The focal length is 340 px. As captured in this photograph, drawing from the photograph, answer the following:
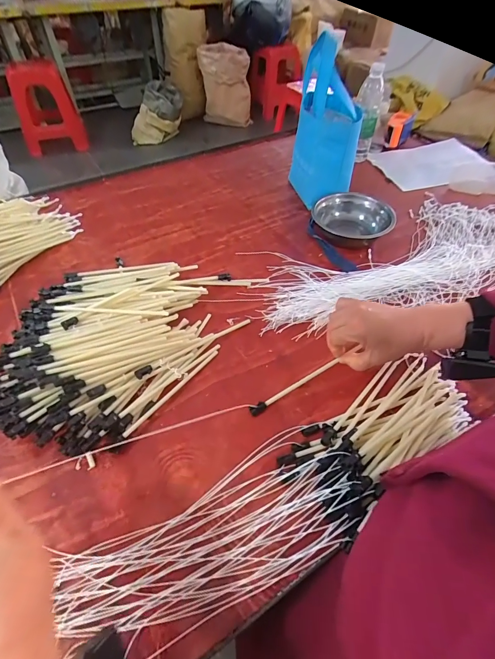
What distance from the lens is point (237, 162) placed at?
3.035 ft

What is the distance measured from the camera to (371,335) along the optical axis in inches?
16.84

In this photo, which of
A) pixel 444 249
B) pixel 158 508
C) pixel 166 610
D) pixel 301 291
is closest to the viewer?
pixel 166 610

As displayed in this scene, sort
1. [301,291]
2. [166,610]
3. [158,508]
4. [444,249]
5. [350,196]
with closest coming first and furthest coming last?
1. [166,610]
2. [158,508]
3. [301,291]
4. [444,249]
5. [350,196]

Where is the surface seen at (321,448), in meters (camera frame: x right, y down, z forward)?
(0.092, 0.147, 0.422)

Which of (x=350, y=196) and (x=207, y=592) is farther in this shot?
(x=350, y=196)

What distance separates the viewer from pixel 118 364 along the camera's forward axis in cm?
46.3

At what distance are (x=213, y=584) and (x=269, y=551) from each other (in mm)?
63

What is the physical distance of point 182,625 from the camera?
32.0cm

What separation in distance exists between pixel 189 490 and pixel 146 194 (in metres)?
0.694

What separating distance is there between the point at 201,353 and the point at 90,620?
0.316 meters

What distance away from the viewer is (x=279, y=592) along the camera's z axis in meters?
0.335

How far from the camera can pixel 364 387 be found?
0.476 m

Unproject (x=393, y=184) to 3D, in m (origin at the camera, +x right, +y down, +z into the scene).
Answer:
(0.366, -0.364, 0.854)

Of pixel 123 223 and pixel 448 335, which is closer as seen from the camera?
pixel 448 335

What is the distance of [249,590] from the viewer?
33.5cm

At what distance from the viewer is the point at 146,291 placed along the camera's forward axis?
562 millimetres

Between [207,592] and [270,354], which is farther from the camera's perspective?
[270,354]

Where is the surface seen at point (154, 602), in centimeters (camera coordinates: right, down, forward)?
(-9.0, 26.4, 32.9)

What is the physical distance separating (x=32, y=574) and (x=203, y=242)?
0.582 m

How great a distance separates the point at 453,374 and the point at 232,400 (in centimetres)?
28.7

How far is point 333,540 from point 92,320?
16.65 inches

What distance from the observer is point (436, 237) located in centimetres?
71.1
